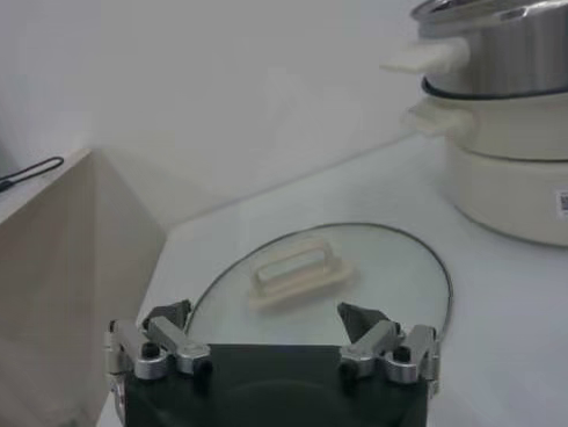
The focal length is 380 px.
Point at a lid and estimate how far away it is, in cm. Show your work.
Location: (366, 266)
Endpoints: (212, 284), (450, 284)
Span in pixels = 450 - 212 = 238 px
Real span: about 27.3 cm
Distance from the camera = focal length * real span / span in pixels = 380 * 27.3 / 238 = 43.6 cm
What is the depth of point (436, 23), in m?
0.314
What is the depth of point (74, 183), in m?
0.684
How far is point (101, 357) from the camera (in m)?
0.855
